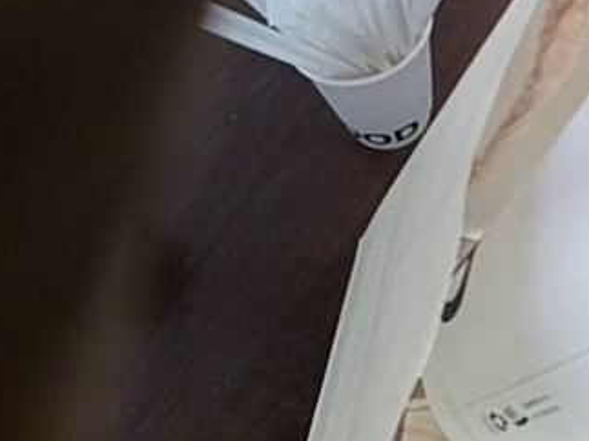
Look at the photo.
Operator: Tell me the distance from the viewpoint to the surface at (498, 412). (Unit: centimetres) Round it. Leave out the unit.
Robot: 11
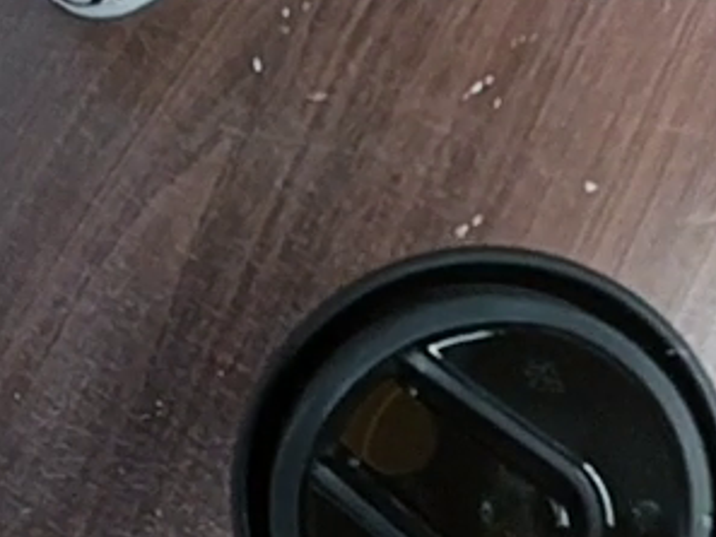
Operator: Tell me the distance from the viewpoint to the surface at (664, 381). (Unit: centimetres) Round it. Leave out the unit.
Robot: 12
